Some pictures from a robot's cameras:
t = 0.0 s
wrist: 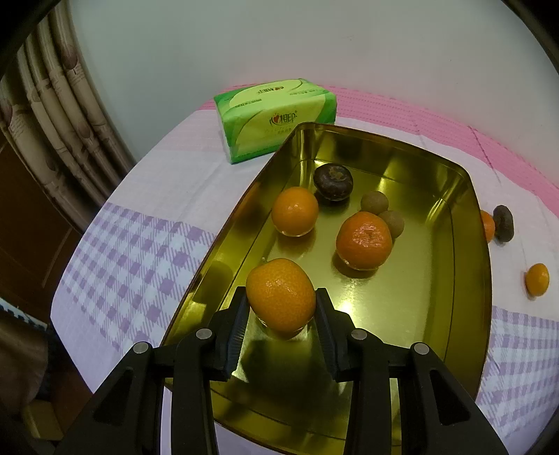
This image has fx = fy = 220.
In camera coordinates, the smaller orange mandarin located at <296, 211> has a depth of 0.155 meters.
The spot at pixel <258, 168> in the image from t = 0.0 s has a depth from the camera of 0.230 meters.
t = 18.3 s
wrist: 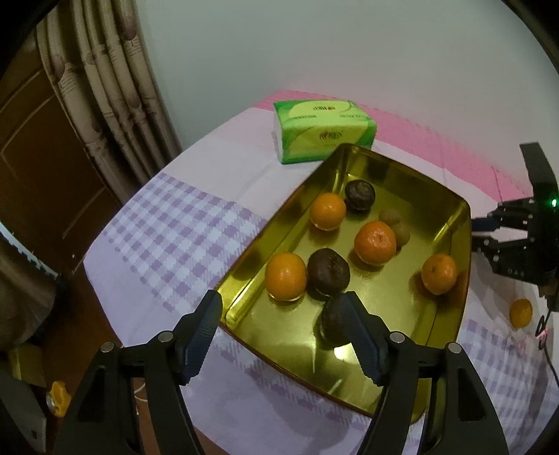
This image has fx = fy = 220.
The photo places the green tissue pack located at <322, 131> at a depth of 0.253 meters.
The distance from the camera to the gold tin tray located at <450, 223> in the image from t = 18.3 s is 0.207 meters.
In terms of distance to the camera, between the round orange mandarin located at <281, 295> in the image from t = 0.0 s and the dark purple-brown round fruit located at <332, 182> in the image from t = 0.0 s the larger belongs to the dark purple-brown round fruit.
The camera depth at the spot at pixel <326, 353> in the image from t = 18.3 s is 0.160 meters.
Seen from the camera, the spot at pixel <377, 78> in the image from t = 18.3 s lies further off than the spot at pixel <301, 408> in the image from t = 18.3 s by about 0.206 meters.
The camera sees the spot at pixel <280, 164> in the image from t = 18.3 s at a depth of 0.292 meters.
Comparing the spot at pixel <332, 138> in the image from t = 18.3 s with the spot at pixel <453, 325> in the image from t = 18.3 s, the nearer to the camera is the spot at pixel <453, 325> in the image from t = 18.3 s.
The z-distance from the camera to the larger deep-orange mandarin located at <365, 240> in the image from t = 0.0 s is 0.135 meters.
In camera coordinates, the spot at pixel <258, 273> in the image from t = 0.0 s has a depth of 0.114 meters.
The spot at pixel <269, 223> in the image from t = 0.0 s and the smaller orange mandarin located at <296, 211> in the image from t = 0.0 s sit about 0.036 meters from each other.
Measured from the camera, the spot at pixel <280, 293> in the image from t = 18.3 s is 0.169 meters away.
